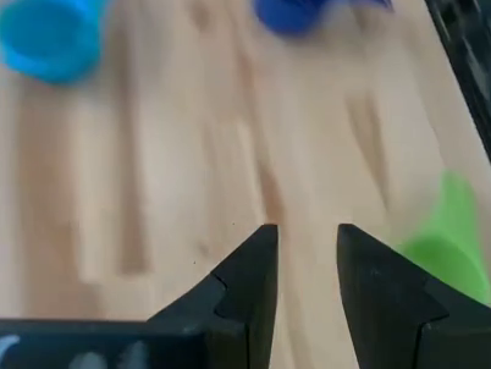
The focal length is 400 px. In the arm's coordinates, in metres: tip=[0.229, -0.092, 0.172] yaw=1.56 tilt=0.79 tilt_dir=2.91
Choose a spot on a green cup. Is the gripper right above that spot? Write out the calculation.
Green cup: at (442, 246)
Where the gripper would land: (235, 308)
Gap right in the image ≈ 0.141 m
Gap up in the image ≈ 0.040 m
Image right, in the arm's axes = (cos(yaw), sin(yaw)) = (cos(1.56), sin(1.56)) = (0.011, 1.000)
Image up, in the arm's axes = (-sin(yaw), cos(yaw)) = (-1.000, 0.011)
Move = gap right × image right + gap up × image up = 0.141 × (0.011, 1.000) + 0.040 × (-1.000, 0.011) = (-0.038, 0.141) m
New position = tip + move = (0.229, -0.092) + (-0.038, 0.141) = (0.191, 0.049) m
Distance to move = √((-0.038)² + 0.141²) = 0.146 m
Lined up (within 0.02 m)? 0.146 ≥ 0.02, so no
